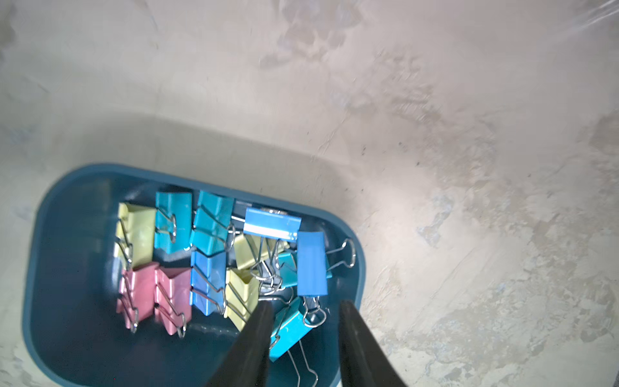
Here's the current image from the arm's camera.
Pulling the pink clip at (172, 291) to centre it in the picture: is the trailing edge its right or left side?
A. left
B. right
A

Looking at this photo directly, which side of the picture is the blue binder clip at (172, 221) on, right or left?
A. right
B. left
B

